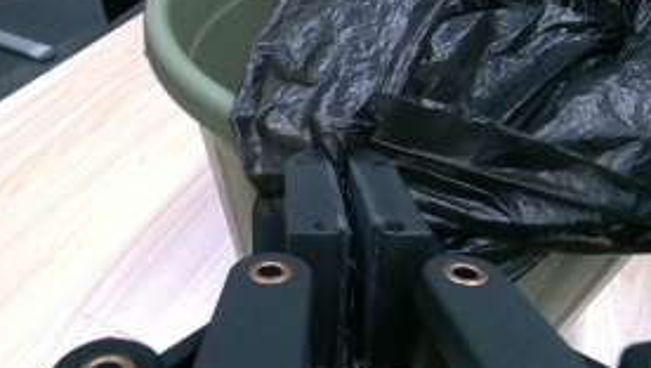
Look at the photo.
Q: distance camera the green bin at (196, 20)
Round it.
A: Approx. 8 inches
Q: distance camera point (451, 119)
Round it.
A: Approx. 4 inches
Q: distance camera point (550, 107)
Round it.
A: Approx. 5 inches
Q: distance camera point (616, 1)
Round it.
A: Approx. 7 inches
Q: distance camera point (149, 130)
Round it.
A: Approx. 17 inches
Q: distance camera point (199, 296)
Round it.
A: Approx. 13 inches
